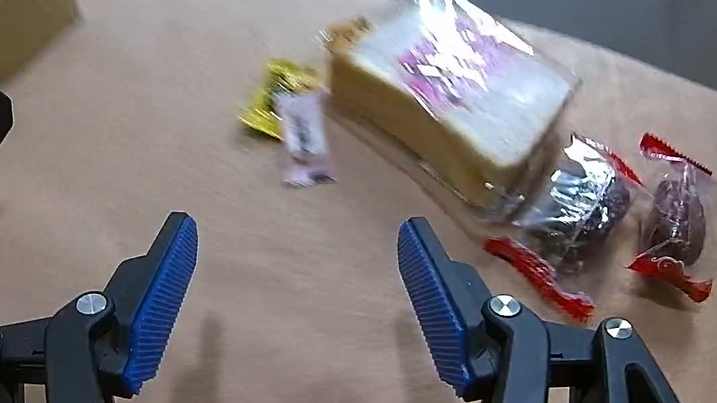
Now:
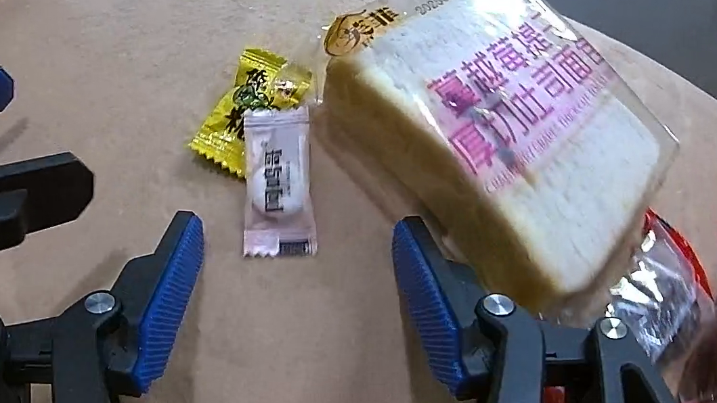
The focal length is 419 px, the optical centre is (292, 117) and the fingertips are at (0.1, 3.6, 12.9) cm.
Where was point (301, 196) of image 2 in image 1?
[322, 145]
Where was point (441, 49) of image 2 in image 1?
[399, 38]
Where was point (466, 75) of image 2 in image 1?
[417, 51]
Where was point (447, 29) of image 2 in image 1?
[403, 26]
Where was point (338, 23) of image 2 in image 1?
[334, 31]
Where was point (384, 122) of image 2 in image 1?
[368, 88]
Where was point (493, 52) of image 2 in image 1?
[435, 38]
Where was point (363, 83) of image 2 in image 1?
[350, 65]
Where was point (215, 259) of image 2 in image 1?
[268, 191]
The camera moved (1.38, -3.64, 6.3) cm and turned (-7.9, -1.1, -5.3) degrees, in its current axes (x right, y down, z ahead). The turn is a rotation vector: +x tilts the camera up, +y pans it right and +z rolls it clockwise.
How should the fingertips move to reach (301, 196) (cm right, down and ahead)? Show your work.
Match in image 1: (322, 145)
Lens distortion: small
Without the rotation = (322, 145) rotated by (7.9, 1.1, 5.3) degrees = (330, 90)
Disparity in y = 90 - 196 = -106 px
Pixels from centre = 90 - 117 = -27 px
Depth = (focal length × move down - pixels from centre × move ahead) / disparity = (419 × (-3.64) - (-27) × 6.3) / (-106) = (-1525.16 - (-170.1)) / (-106) = -1355.06 / (-106) = 12.8 cm
Right of the camera = (x - centre x) × depth / focal length = (301 - 292) × 12.8 / 419 = 0.3 cm
Down from the camera = (y - centre y) × depth / focal length = (196 - 117) × 12.8 / 419 = 2.4 cm
Offset = (right, down, depth) - fingertips = (0.3, 2.4, 12.8) - (0.1, 3.6, 12.9) = (0.2, -1.2, -0.1) cm
Between the fingers? maybe
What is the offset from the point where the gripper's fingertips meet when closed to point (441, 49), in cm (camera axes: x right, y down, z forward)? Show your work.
Match in image 1: (399, 38)
Lens distortion: small
Without the rotation = (399, 38) rotated by (7.9, 1.1, 5.3) degrees = (421, -13)
Disparity in y = -13 - 49 = -62 px
Pixels from centre = -13 - 117 = -130 px
Depth = (focal length × move down - pixels from centre × move ahead) / disparity = (419 × (-3.64) - (-130) × 6.3) / (-62) = (-1525.16 - (-819)) / (-62) = -706.16 / (-62) = 11.4 cm
Right of the camera ≈ 4.3 cm
Down from the camera ≈ -2.0 cm
Offset = (right, down, depth) - fingertips = (4.3, -2.0, 11.4) - (0.1, 3.6, 12.9) = (4.2, -5.6, -1.5) cm
Between the fingers? no
